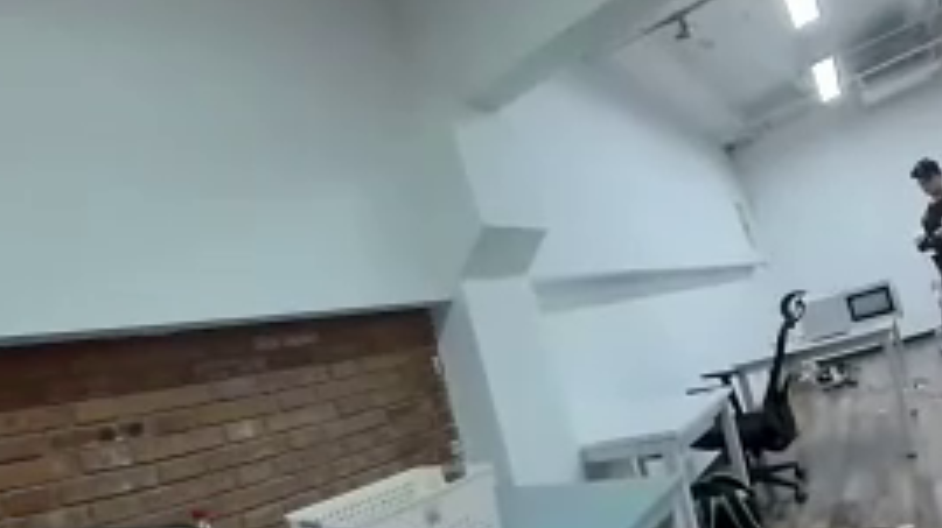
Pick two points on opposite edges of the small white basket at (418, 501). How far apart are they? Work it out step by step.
Physical size: about 38.4 cm
Edge pixels: (288, 517), (494, 502)
Apparent size = sqrt((494 - 288)^2 + (517 - 502)^2) = 207 px
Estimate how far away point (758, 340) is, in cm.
499.8
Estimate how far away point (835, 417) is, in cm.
360.0
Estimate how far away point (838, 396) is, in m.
4.15
